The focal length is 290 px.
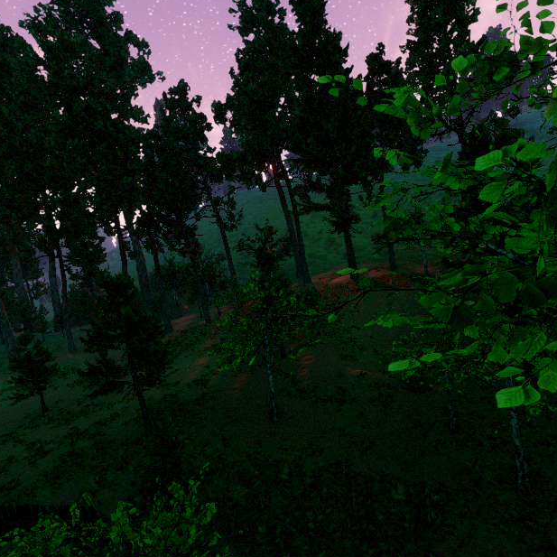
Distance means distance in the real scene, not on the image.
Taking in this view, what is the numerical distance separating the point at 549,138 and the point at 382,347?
319ft

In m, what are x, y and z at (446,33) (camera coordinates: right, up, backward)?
(17.21, 25.05, -29.69)

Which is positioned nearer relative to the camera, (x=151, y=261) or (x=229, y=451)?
(x=229, y=451)

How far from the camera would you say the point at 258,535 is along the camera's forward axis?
9405 mm

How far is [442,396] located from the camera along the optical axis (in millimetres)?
16008

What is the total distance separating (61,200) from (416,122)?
112 feet

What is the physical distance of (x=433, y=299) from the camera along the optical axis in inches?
121

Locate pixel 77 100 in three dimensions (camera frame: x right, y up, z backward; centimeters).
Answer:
(-2033, 1796, -2901)

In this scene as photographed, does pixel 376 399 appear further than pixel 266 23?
No

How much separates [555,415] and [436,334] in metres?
9.13

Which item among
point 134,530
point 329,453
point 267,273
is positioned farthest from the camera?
point 267,273

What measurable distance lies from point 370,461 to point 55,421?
20778 mm

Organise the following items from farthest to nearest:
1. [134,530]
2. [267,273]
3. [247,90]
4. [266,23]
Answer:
[266,23] → [247,90] → [267,273] → [134,530]

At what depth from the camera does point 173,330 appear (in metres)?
37.9

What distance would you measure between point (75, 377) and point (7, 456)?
13321 millimetres

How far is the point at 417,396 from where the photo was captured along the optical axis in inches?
634

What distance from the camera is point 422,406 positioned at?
1529cm

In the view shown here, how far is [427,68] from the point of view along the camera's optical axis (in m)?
31.0

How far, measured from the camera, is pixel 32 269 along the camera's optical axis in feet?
218

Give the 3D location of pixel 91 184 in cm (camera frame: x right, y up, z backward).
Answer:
(-1948, 978, -2996)

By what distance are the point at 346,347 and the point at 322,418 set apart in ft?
27.0

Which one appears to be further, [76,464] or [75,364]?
[75,364]

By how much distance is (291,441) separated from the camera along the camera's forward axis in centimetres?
1399
